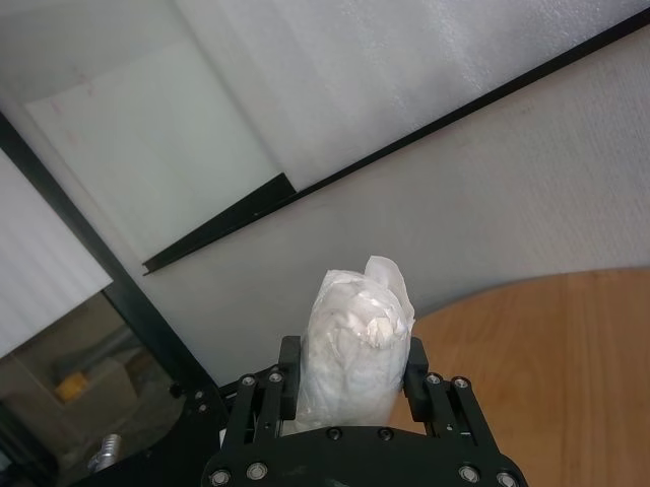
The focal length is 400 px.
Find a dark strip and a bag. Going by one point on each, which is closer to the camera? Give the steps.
Dark strip: at (236, 217), depth ≈ 96.8 cm
Bag: at (358, 337), depth ≈ 14.7 cm
Depths: 14.7 < 96.8
Closer: bag
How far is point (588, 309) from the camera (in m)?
0.425
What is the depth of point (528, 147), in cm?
44.3
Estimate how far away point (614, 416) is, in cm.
31.2
